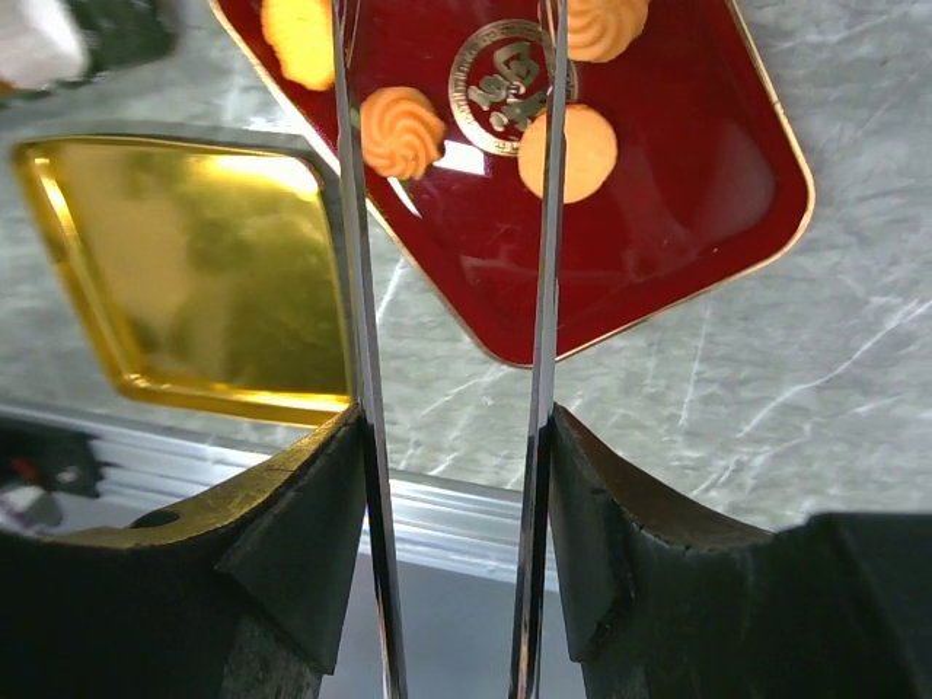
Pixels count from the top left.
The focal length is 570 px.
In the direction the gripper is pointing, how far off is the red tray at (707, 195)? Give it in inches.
5.3 in
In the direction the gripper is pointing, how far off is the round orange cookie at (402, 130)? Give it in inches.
6.1 in
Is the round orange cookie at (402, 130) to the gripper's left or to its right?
Left
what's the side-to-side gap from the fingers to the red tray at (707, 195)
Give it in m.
Right: 0.107 m
